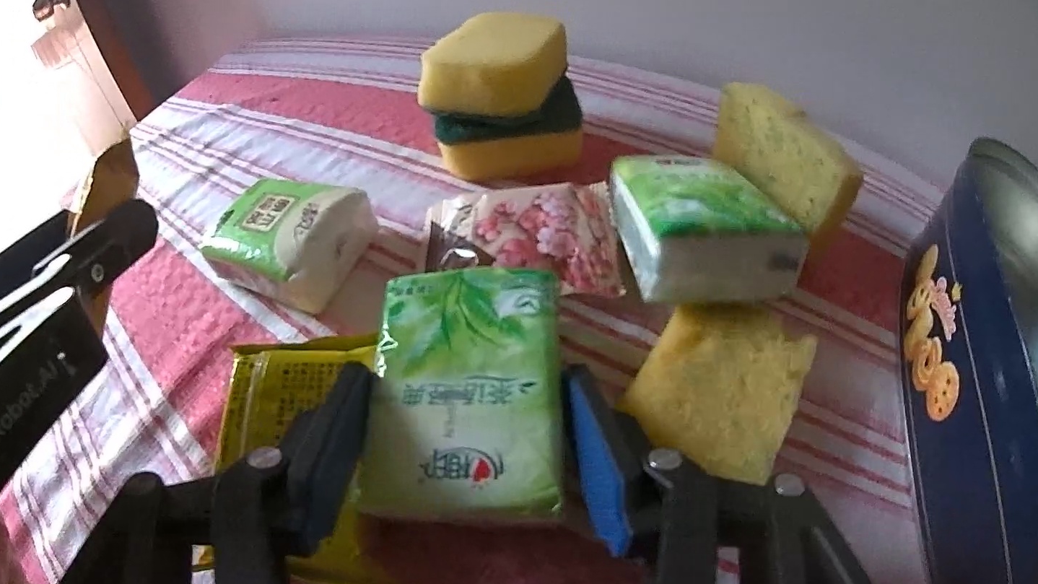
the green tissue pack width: 4.5 cm
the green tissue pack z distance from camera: 11.2 cm
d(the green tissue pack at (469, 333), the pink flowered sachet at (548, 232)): 4.7 cm
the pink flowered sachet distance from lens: 14.0 cm
